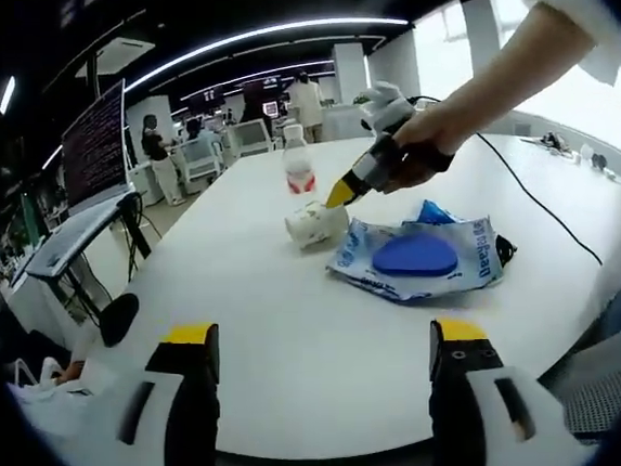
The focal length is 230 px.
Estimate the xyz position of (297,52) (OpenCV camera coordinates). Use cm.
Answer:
(-43.4, -478.8, 469.4)

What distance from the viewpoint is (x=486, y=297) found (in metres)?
0.204

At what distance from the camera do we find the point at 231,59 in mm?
4216

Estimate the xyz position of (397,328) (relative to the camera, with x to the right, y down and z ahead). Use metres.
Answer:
(0.088, 0.100, 0.209)

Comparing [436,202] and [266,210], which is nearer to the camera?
[436,202]

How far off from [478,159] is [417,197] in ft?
1.419

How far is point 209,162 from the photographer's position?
2.615 meters

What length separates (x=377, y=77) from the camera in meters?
5.320

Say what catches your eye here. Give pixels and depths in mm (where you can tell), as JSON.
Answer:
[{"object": "black cable", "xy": [555, 217]}, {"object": "white desk", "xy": [297, 335], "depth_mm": 227}, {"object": "paper cup", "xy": [315, 224], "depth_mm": 331}, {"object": "water bottle", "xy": [297, 170]}, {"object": "blue-and-white plastic bag", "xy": [470, 261], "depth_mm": 213}]

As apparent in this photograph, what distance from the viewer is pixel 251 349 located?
21.8 centimetres

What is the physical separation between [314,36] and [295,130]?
5.673 meters

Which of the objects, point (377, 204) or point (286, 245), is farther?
point (377, 204)

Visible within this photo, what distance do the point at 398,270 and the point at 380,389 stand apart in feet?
0.470

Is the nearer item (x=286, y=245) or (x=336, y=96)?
(x=286, y=245)

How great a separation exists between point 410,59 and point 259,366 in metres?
5.469

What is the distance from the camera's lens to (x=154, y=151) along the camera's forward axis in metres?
2.769

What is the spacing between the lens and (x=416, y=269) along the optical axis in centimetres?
24.4

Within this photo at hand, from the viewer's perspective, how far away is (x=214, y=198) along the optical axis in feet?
2.147
